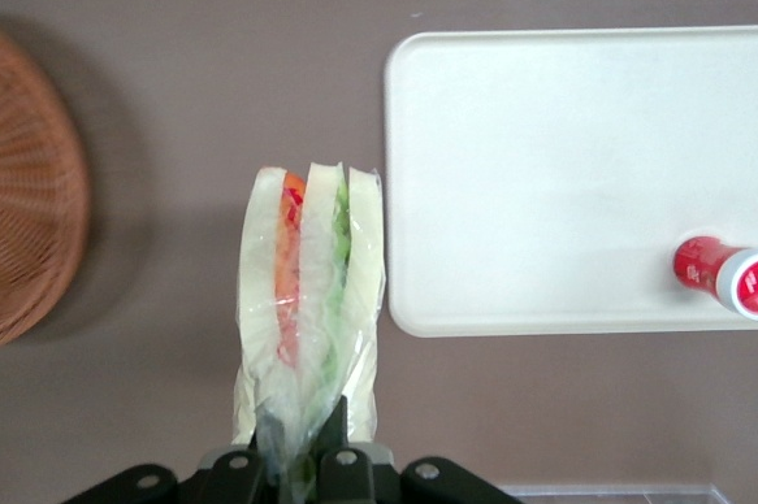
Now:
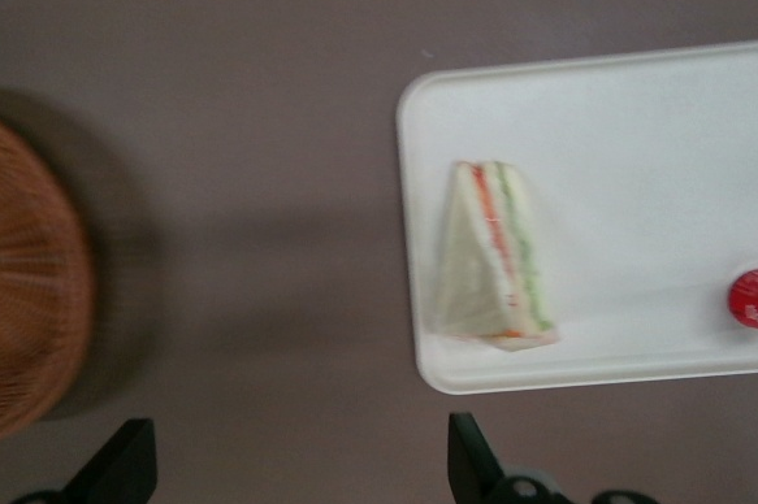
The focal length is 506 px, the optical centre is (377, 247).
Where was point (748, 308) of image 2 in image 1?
[689, 269]
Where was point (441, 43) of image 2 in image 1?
[429, 7]
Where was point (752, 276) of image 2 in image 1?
[695, 241]
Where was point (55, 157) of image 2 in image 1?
[57, 88]
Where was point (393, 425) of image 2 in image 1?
hidden
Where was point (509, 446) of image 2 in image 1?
[468, 389]
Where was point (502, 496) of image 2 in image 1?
on the gripper
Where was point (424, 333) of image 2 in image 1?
[397, 278]
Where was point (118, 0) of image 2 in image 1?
out of view
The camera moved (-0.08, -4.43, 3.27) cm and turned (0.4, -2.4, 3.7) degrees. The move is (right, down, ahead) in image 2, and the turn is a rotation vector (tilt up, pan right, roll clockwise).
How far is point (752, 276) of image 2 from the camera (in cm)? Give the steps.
Same point in image 1: (695, 241)
Lens distortion: small
With the camera's turn undone = (695, 241) rotated by (-0.4, 2.4, -3.7) degrees = (724, 223)
Disparity in y = 223 - 276 = -53 px
Pixels from centre = 223 - 247 = -24 px
Depth = (focal length * move down - pixels from centre * move ahead) / disparity = (506 * (-4.43) - (-24) * 3.27) / (-53) = (-2241.58 - (-78.48)) / (-53) = -2163.1 / (-53) = 40.8 cm
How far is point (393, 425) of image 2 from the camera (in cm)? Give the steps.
Same point in image 1: hidden, so can't triangulate
Estimated depth ≈ 45.5 cm
